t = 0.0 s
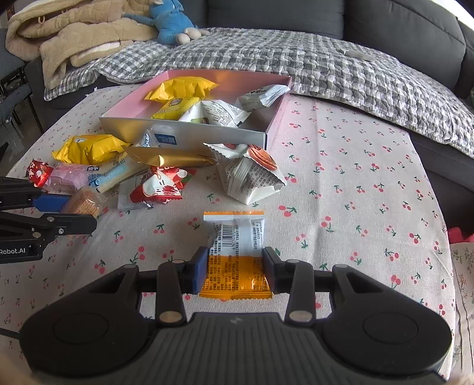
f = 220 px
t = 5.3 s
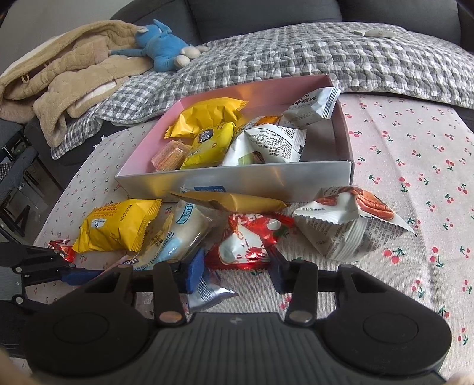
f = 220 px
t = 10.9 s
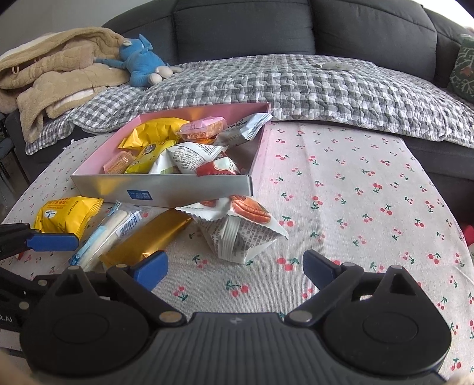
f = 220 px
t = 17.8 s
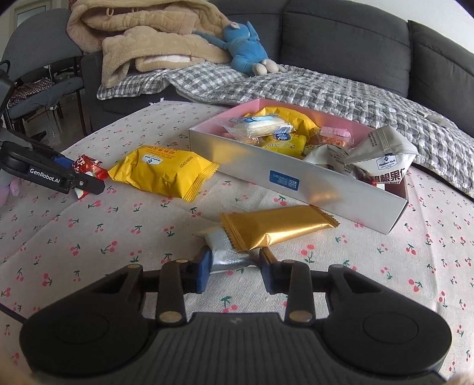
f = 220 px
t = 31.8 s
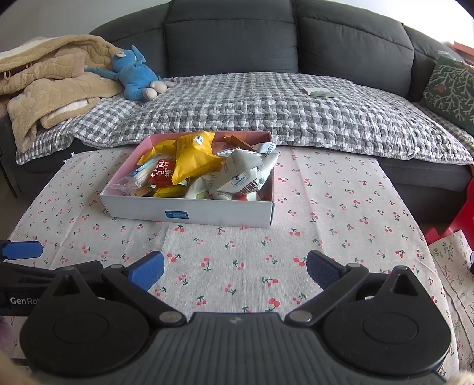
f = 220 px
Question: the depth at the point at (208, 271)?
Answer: ~244 mm

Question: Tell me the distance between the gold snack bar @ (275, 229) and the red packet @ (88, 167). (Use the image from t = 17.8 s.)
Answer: ~229 mm

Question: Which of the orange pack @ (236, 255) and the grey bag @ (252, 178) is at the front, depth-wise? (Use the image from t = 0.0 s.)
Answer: The orange pack

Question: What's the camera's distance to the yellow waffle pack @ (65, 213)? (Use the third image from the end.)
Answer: ~205 mm

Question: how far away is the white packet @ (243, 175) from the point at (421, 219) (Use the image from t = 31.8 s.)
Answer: ~718 mm

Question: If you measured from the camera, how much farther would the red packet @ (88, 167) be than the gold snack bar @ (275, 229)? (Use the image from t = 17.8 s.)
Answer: ~64 mm

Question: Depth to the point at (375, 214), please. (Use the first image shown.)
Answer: ~204 mm

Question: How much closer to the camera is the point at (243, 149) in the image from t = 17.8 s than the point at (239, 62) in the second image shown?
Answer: 131 mm

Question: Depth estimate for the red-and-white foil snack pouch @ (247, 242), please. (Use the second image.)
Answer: ~134 mm

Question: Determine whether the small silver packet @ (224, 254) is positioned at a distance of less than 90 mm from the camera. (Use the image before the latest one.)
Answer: No

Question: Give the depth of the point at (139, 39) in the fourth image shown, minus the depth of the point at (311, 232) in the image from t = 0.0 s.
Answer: 359 mm

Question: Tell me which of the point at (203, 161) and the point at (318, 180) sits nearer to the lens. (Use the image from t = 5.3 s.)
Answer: The point at (318, 180)

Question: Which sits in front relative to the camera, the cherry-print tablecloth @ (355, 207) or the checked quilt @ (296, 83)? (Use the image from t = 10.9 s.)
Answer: The cherry-print tablecloth

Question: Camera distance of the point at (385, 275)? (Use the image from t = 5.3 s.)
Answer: ~126 mm

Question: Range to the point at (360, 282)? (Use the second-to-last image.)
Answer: ~73 mm

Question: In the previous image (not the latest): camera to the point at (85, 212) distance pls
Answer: ~211 mm

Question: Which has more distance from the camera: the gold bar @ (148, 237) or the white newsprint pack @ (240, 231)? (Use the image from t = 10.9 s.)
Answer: The gold bar

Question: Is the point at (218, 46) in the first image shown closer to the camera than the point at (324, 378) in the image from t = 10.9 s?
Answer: No

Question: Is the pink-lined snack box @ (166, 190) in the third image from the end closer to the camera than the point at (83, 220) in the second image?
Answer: Yes

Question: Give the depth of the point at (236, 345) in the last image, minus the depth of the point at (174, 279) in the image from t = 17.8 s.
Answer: -33 mm

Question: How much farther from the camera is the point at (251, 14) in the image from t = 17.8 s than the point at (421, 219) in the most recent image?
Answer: 194 mm

